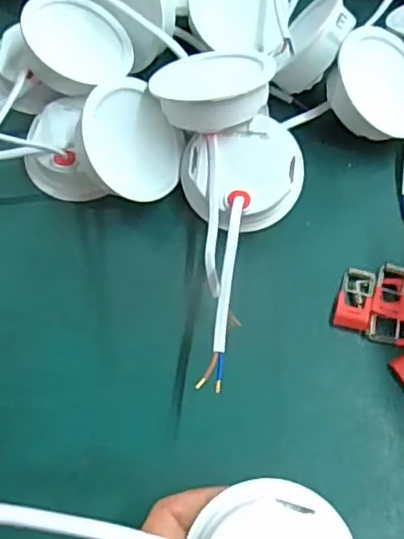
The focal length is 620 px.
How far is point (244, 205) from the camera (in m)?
0.32
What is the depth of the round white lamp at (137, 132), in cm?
36.8
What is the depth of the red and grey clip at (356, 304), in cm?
35.1
